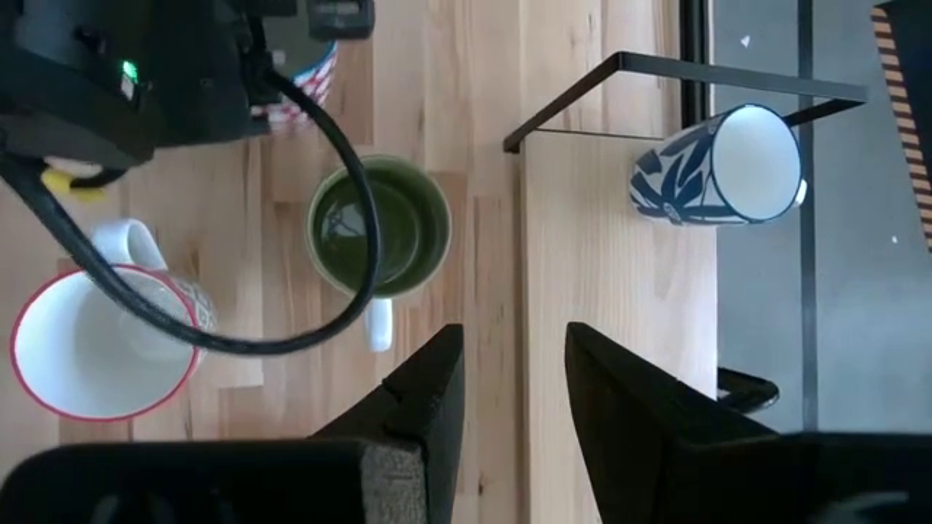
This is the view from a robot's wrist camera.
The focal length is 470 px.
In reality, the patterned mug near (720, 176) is 7.5 centimetres wide.
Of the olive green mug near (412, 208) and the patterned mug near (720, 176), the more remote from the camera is the olive green mug.
